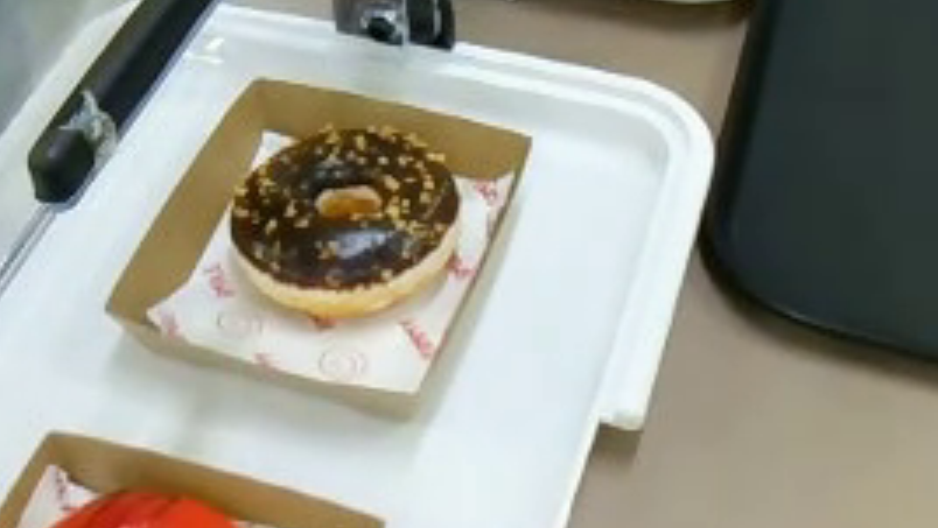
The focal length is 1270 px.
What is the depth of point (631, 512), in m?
0.448
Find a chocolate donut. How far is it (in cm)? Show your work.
Location: (348, 218)
Opposite edges: (232, 223), (456, 223)
Span in the image = 456 - 232 = 224 px
True span ≈ 9.0 cm
Distance from the camera = focal length × true span / span in the image = 1270 × 9.0 / 224 = 51.0 cm
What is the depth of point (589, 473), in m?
0.460
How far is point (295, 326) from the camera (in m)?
0.500
